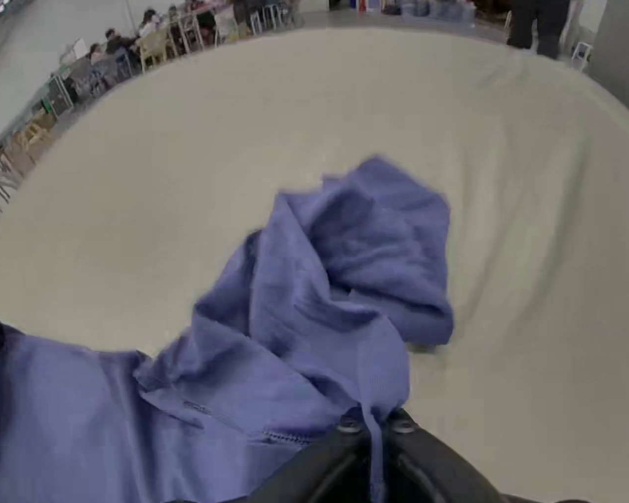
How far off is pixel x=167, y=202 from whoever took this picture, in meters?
0.266
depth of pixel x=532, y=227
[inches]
6.8
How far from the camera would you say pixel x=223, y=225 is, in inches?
8.9
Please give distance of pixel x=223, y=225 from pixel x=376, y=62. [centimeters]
41.2
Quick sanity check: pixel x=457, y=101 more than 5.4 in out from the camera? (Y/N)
Y.
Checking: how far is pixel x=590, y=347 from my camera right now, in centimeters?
11.1
